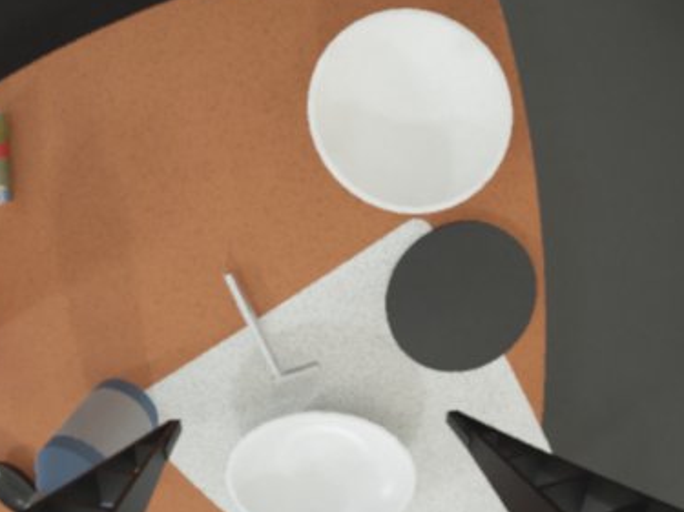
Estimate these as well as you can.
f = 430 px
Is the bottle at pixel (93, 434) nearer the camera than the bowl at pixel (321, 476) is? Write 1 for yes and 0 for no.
1
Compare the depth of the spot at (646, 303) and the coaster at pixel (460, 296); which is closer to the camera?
the coaster at pixel (460, 296)
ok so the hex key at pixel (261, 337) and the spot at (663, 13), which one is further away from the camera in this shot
the spot at (663, 13)
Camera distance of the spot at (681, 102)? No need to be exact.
87 centimeters
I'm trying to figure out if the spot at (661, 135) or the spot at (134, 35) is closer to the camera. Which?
the spot at (134, 35)
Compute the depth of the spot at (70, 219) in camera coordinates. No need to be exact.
25 centimeters
